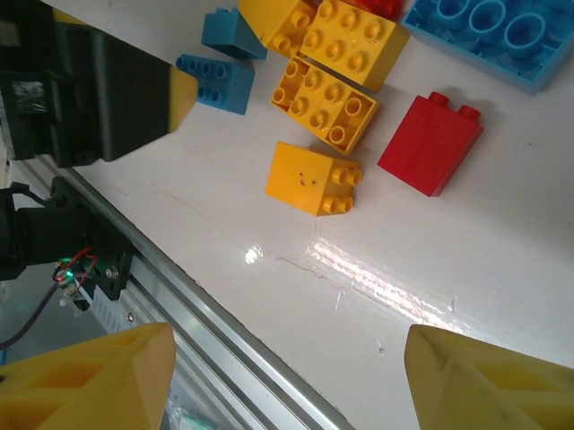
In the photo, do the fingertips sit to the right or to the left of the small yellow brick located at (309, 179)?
left
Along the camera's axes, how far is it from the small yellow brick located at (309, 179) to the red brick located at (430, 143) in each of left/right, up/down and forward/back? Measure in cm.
5.5 cm right / 1.5 cm up / 2.3 cm back
